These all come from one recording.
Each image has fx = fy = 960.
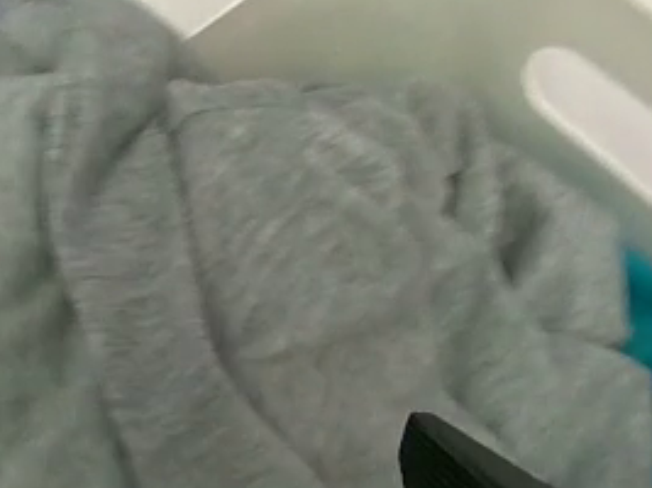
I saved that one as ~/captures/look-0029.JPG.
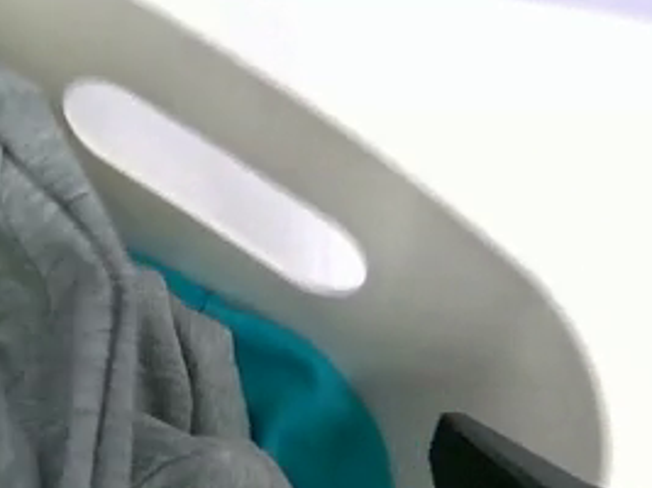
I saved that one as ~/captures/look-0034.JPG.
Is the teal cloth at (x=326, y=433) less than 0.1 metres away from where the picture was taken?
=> no
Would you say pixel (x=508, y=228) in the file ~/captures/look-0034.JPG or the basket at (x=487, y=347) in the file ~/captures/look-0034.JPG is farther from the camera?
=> pixel (x=508, y=228) in the file ~/captures/look-0034.JPG
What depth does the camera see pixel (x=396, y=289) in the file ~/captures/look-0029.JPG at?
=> about 0.231 metres
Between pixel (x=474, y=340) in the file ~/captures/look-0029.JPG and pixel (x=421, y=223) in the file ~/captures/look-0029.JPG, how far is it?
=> about 0.037 metres
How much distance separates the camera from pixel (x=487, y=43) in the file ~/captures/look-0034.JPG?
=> about 0.372 metres
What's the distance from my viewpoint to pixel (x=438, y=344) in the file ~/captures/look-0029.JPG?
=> about 0.245 metres
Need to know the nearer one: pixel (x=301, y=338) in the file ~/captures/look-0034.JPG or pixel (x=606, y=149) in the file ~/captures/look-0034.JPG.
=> pixel (x=301, y=338) in the file ~/captures/look-0034.JPG
